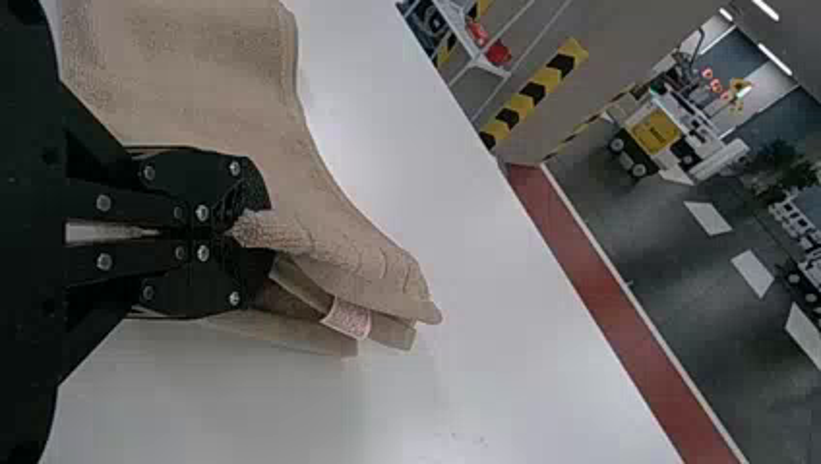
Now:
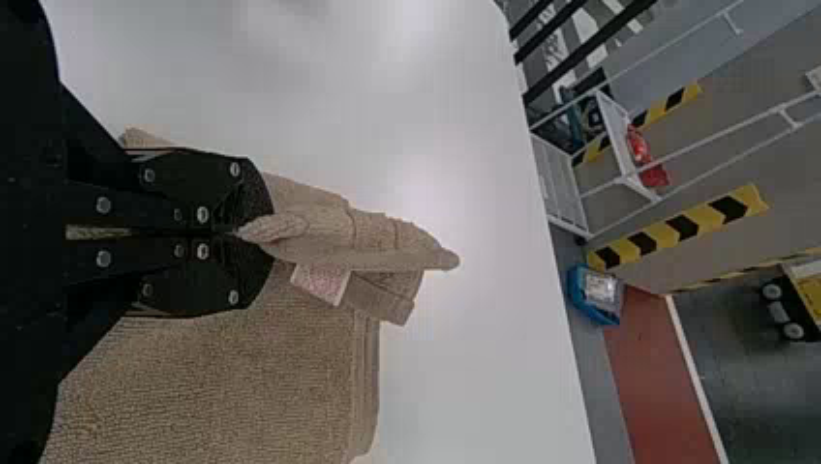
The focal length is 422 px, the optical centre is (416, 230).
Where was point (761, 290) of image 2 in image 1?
[610, 146]
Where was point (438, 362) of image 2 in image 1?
[363, 107]
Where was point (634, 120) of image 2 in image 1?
[468, 13]
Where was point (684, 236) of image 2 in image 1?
[537, 100]
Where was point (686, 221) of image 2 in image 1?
[534, 86]
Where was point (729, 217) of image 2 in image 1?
[564, 71]
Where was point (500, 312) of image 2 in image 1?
[398, 83]
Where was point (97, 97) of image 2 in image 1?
out of view
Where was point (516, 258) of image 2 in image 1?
[397, 53]
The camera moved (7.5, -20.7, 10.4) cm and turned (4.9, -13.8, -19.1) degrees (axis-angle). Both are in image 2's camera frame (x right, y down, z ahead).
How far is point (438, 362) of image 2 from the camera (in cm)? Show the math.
In image 1: (363, 107)
Lens distortion: small
Corrected for the turn = (363, 107) rotated by (-4.9, 13.8, 19.1) degrees = (500, 150)
Parallax in y = 150 − 362 = -212 px
Pixels from centre = 150 − 230 = -80 px
Depth = (focal length × move down − pixels from centre × move ahead) / parallax = (422 × (-20.7) − (-80) × 10.4) / (-212) = (-8735.4 − (-832)) / (-212) = -7903.4 / (-212) = 37.3 cm
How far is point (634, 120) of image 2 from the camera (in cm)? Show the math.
In image 1: (468, 13)
Lens distortion: small
Corrected for the turn = (468, 13) rotated by (-4.9, 13.8, 19.1) degrees = (638, 88)
Parallax in y = 88 − 120 = -32 px
Pixels from centre = 88 − 230 = -142 px
Depth = (focal length × move down − pixels from centre × move ahead) / parallax = (422 × (-20.7) − (-142) × 10.4) / (-32) = (-8735.4 − (-1476.8)) / (-32) = -7258.6 / (-32) = 226.8 cm
